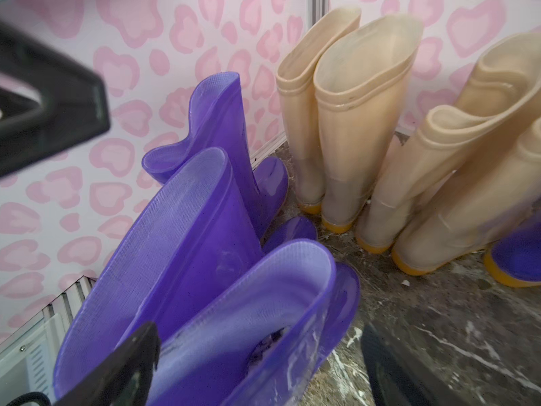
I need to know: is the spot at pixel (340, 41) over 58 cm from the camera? No
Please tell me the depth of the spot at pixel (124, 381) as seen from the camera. 6.9 cm
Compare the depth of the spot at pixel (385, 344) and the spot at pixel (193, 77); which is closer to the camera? The spot at pixel (385, 344)
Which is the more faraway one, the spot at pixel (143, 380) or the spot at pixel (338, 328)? The spot at pixel (338, 328)
